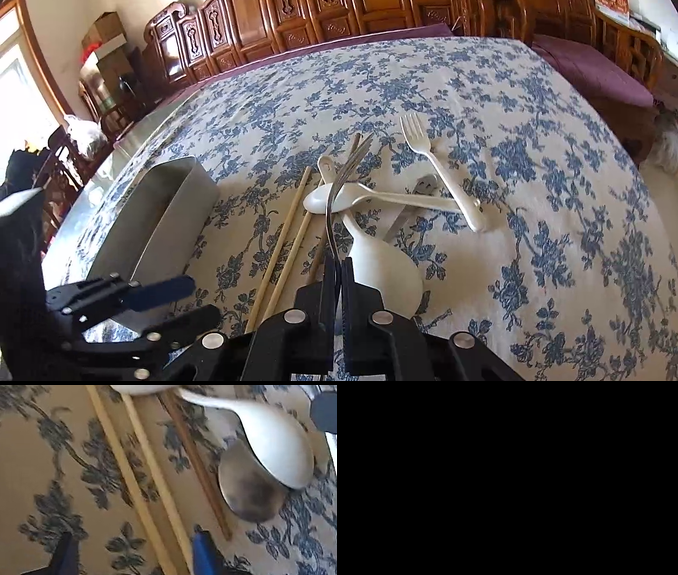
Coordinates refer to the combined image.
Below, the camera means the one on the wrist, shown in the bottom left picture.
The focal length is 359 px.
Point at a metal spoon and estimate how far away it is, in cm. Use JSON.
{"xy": [248, 487], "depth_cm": 19.0}
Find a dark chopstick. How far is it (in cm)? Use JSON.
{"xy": [185, 435], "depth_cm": 21.0}
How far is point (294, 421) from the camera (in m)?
0.205
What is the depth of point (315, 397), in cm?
15.1
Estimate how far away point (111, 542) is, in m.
0.168
